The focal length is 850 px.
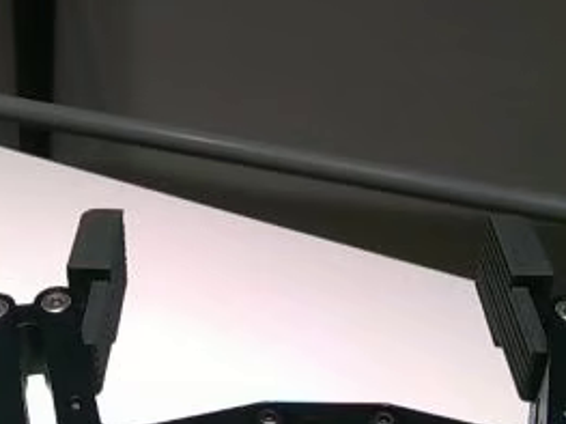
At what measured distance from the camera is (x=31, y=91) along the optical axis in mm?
1006

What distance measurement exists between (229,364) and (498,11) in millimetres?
575

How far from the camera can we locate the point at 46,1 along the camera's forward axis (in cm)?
94.1

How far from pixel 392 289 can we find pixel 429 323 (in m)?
0.03

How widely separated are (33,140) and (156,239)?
2.097 ft

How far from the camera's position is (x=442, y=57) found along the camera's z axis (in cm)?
84.5

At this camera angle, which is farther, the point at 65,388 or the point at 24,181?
the point at 24,181

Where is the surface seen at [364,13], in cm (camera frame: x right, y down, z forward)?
(8.1, -19.8, 83.8)

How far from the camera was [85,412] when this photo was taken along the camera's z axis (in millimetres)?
138

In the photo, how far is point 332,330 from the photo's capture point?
0.37 metres

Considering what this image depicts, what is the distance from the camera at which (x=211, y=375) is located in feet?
1.12

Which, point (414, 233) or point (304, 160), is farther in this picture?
point (414, 233)

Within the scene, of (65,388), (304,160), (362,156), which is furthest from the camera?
(362,156)

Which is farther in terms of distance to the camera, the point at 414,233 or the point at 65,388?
the point at 414,233

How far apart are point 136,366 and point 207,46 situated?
1.980 feet

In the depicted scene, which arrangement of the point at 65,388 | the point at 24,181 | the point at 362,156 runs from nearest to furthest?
the point at 65,388 < the point at 24,181 < the point at 362,156

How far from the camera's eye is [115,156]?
97.4cm

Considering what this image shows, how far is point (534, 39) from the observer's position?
32.21 inches

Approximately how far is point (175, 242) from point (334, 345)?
0.10 meters

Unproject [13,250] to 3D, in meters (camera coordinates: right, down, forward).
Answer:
(-0.125, 0.018, 0.393)

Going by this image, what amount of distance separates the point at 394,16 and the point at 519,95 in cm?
14.9

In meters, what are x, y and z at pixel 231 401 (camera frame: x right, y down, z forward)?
(-0.020, 0.072, 0.332)

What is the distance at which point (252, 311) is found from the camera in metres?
0.38
